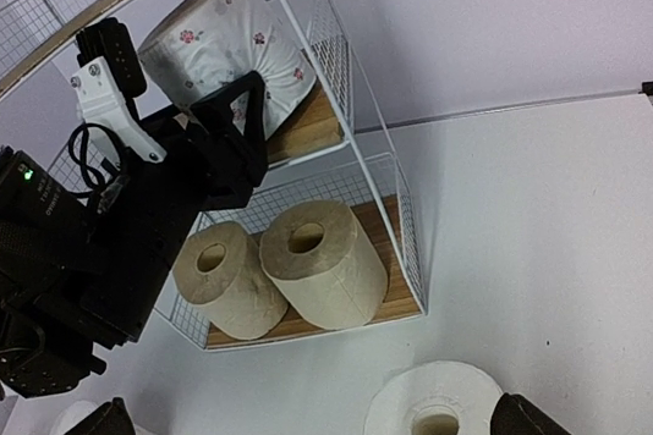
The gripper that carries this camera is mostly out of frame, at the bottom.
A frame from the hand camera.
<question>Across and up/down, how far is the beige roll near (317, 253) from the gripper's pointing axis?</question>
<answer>0.8cm right and 12.7cm down.</answer>
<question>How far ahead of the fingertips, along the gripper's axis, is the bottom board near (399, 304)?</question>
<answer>30.4cm.</answer>
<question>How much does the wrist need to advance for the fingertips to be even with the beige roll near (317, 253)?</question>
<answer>29.3cm.</answer>
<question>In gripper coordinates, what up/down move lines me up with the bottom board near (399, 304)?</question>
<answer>20.3cm down.</answer>
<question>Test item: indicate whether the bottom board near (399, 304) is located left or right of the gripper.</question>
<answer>Right.</answer>
